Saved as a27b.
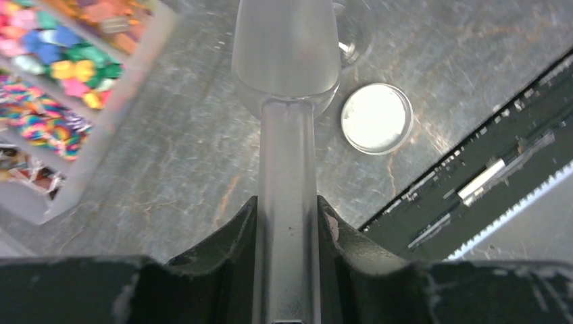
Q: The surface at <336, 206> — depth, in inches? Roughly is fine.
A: 15
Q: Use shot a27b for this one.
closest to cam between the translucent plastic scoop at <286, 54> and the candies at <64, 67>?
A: translucent plastic scoop
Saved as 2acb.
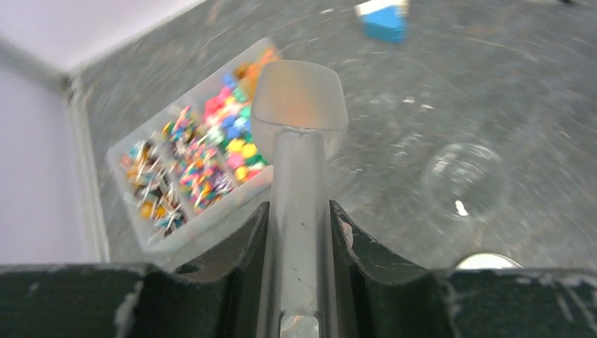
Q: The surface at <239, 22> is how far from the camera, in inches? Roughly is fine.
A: 20
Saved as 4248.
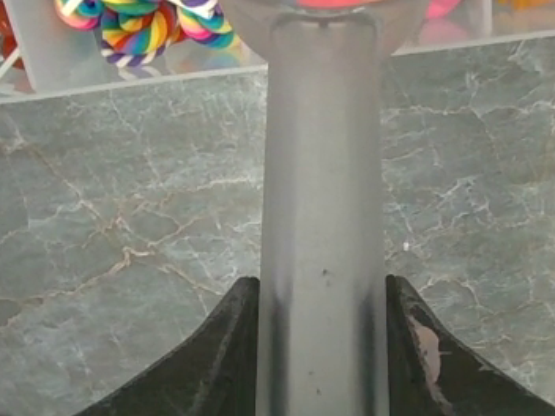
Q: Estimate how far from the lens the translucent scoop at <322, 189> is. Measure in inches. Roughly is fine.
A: 5
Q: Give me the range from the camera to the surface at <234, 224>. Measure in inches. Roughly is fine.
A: 12
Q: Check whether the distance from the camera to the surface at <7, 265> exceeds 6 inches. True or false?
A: True
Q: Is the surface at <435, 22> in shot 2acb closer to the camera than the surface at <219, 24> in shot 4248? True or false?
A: False
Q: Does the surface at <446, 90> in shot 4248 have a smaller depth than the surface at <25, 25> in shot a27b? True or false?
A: True
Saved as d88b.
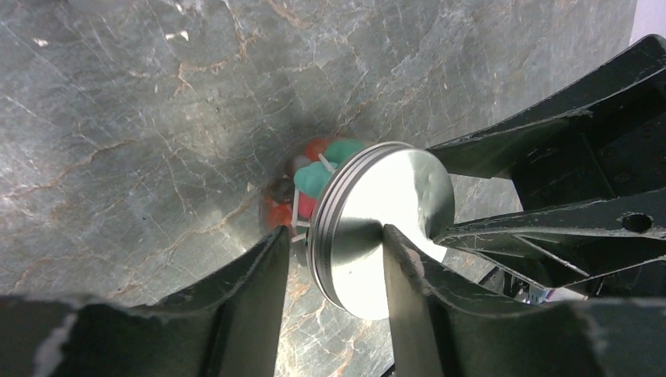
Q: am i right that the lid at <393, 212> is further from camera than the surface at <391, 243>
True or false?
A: True
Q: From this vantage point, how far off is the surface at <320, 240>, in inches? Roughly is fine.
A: 5
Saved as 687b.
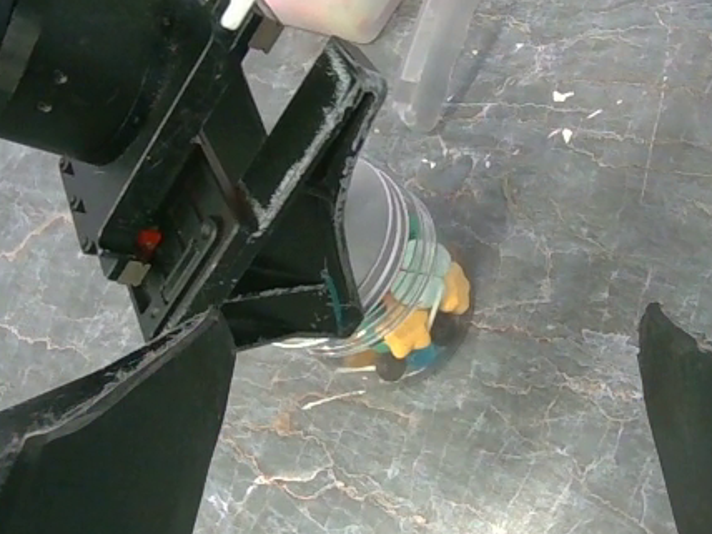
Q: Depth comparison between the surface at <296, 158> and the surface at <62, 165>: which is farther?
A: surface at <62, 165>
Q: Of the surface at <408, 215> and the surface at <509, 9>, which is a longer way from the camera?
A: surface at <509, 9>
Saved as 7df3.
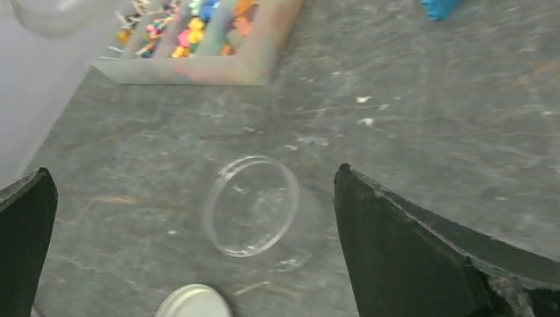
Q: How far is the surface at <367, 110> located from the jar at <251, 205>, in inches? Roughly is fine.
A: 5
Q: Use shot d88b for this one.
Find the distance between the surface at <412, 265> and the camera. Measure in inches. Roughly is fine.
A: 4
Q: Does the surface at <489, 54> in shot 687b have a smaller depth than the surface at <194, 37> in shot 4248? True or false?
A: False
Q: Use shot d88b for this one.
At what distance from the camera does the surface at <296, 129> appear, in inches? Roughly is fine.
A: 7
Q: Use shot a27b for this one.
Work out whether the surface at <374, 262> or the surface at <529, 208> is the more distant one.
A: surface at <529, 208>
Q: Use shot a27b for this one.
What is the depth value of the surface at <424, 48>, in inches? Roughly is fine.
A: 13
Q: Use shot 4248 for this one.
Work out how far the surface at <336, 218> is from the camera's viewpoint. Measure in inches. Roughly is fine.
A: 5
